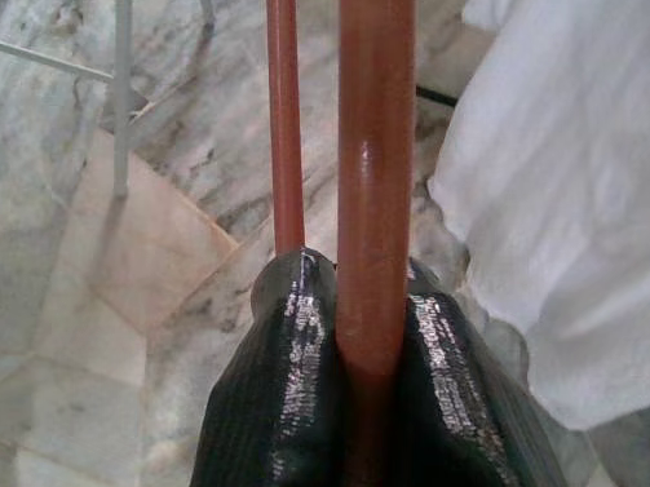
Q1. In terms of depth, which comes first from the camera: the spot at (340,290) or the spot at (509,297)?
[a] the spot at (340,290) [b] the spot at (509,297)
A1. a

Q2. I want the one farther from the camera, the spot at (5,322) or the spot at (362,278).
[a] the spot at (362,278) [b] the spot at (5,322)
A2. b

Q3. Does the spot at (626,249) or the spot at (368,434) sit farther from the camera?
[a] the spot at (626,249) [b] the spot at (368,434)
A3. a

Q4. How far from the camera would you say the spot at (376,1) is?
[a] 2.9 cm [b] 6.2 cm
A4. b

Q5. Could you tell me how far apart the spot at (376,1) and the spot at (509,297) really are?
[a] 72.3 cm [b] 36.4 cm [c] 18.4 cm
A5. a

